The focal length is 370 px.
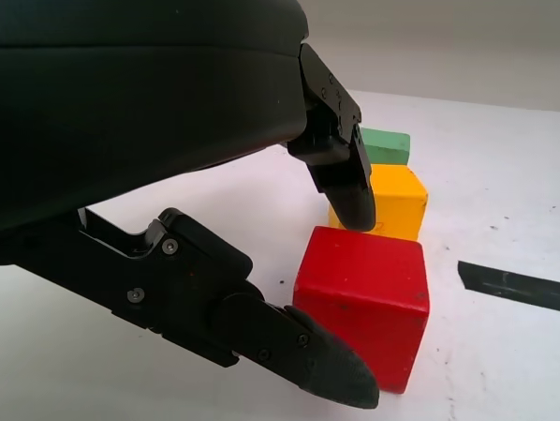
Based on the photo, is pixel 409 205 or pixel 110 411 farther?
pixel 409 205

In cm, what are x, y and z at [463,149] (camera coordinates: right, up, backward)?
(19.6, 6.5, -39.5)

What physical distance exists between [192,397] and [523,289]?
0.186m

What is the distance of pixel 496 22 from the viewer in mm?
537

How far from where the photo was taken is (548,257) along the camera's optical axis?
23.4 cm

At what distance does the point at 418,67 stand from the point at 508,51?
126 millimetres

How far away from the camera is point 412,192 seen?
199 millimetres

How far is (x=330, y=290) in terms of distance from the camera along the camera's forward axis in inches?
5.02

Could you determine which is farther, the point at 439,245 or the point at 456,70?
the point at 456,70

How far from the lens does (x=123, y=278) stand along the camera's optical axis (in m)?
0.076

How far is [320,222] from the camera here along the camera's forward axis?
0.866ft

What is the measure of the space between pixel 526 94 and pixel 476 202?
0.385 metres

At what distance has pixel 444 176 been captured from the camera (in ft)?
1.095

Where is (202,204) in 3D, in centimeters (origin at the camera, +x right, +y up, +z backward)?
(-5.9, 0.4, -27.8)

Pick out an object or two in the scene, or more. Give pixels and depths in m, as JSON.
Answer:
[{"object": "red block", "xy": [363, 296], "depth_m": 0.129}]

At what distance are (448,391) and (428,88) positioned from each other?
1.796 ft

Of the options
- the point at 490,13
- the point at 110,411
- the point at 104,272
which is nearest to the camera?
the point at 104,272

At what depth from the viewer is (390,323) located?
131 mm
